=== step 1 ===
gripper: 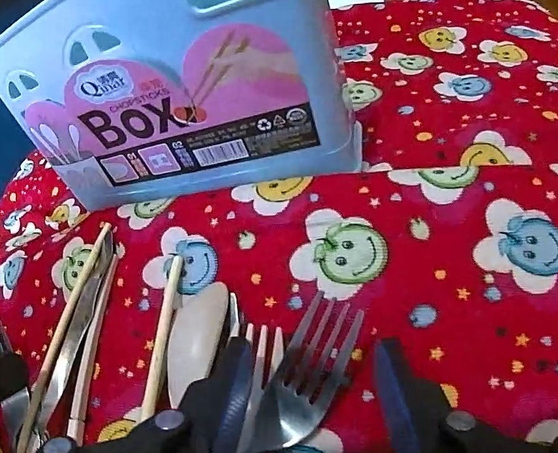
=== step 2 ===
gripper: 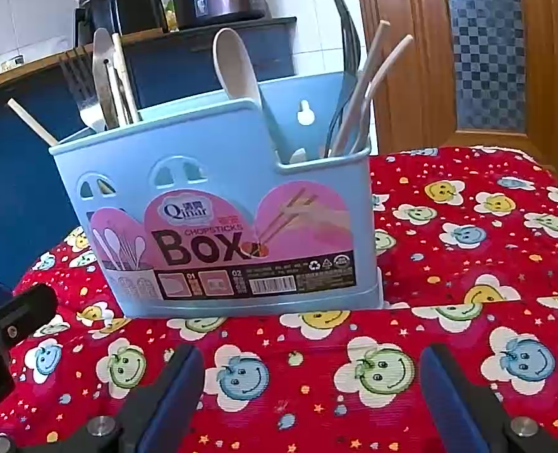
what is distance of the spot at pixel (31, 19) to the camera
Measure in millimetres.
The depth is 921 millimetres.
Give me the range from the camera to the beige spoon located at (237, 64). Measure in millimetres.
217 millimetres, roughly.
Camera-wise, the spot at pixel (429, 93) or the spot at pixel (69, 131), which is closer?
The spot at pixel (69, 131) is closer.
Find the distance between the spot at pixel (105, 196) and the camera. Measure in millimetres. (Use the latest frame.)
Estimated at 214 millimetres.
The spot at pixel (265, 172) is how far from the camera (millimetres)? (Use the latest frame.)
Depth: 189 millimetres.
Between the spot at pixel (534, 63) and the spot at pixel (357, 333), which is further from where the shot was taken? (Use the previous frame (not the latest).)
The more distant is the spot at pixel (534, 63).
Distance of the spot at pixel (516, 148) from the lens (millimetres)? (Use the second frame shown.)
Maybe 1155 millimetres.
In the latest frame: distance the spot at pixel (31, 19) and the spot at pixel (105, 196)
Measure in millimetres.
Around 1184 millimetres, point to point.
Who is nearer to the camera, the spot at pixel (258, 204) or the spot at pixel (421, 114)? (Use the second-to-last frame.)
Going with the spot at pixel (258, 204).
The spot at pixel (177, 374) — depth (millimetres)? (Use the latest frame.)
I'd estimate 97 millimetres.
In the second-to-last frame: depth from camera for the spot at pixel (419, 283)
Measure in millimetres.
I'd estimate 133 millimetres.
